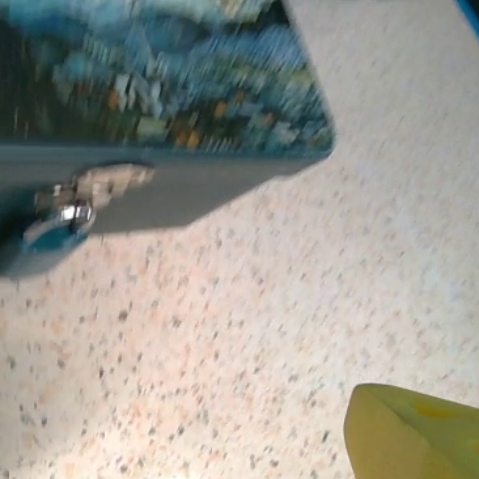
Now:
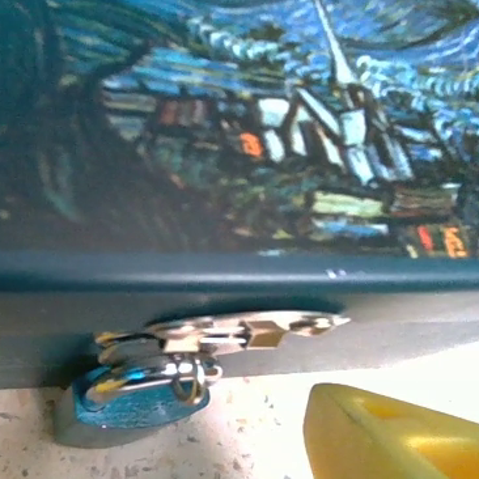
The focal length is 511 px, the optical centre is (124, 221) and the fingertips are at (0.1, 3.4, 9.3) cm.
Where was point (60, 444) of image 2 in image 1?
out of view
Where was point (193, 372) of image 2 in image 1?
[82, 216]
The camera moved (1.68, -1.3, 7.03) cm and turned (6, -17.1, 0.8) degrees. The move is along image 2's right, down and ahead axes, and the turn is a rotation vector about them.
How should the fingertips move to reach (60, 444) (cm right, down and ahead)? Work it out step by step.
In image 1: out of view, so can't triangulate
Depth: about 10.2 cm
Right of the camera = (x - centre x) * depth / focal length = (60 - 124) * 10.2 / 511 = -1.3 cm
Down from the camera = (y - centre y) * depth / focal length = (444 - 221) * 10.2 / 511 = 4.5 cm
From the fingertips = (right, down, depth) - fingertips = (-1.3, 4.5, 10.2) - (0.1, 3.4, 9.3) = (-1.4, 1.1, 0.9) cm
Between the fingers? maybe
